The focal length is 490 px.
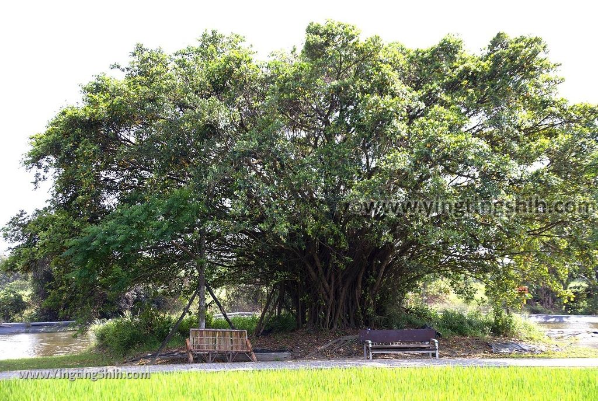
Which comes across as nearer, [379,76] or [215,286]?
[379,76]

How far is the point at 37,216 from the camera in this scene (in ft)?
44.4

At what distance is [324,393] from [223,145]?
720cm

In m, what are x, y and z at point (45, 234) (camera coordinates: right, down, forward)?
(-6.18, 0.82, 11.85)

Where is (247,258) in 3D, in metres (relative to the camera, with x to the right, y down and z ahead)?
(-1.58, 1.81, 15.07)

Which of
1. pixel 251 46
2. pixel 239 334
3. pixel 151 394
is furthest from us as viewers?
pixel 251 46

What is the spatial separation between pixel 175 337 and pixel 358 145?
8326 millimetres

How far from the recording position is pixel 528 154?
35.8ft

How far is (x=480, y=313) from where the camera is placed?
1658 centimetres

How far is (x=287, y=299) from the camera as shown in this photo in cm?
1606

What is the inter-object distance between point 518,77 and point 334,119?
452cm

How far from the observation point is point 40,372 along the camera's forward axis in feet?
30.1

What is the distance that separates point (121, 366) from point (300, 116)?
7130mm

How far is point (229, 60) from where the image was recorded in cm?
1199

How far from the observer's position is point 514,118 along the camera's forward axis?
11.3m

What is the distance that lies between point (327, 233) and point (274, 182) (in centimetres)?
196

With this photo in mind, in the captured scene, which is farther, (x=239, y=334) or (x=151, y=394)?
(x=239, y=334)

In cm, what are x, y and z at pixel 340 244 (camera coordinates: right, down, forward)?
(106, 113, 1253)

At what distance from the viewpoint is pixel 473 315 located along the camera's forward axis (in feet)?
52.7

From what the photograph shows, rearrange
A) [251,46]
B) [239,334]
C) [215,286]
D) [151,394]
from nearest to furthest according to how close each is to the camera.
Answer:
[151,394] → [239,334] → [251,46] → [215,286]

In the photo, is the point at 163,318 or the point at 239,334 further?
the point at 163,318

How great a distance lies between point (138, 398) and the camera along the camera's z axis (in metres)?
6.02

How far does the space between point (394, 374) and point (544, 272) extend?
843cm
